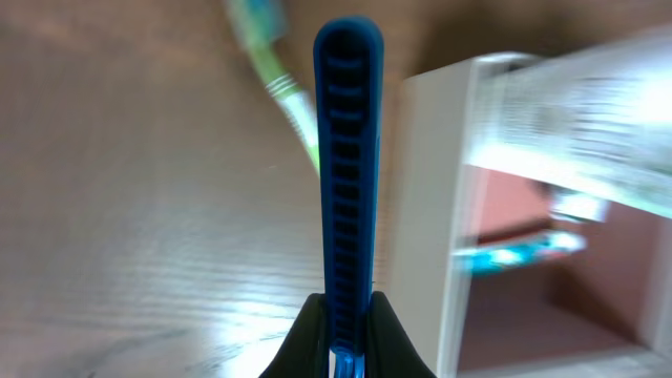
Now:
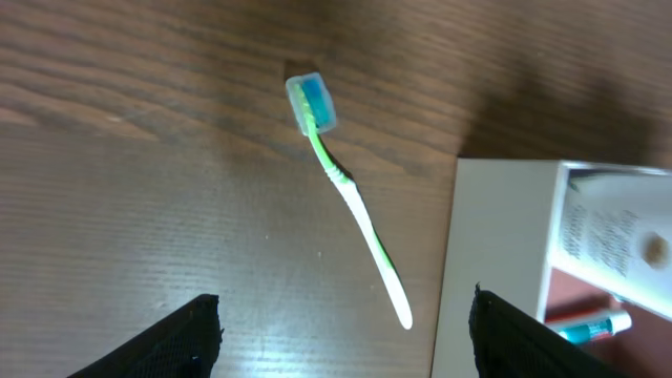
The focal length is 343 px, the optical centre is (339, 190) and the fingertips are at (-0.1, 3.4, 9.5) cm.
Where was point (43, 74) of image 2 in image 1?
out of view
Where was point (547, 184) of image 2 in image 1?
[463, 84]
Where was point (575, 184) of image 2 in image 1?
[493, 79]
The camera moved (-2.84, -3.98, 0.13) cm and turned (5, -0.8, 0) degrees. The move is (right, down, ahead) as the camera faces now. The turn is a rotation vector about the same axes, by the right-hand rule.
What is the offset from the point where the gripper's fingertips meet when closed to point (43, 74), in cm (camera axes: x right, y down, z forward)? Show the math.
In image 1: out of view, so can't triangulate
Estimated depth ≈ 18.4 cm
Right of the camera ≈ -16.1 cm
Down from the camera ≈ -6.3 cm
Offset = (right, down, depth) − fingertips = (-16.1, -6.3, 18.4) − (-0.1, 3.4, 9.5) = (-16.0, -9.7, 8.9) cm
Would the fingertips close on that exact spot? no
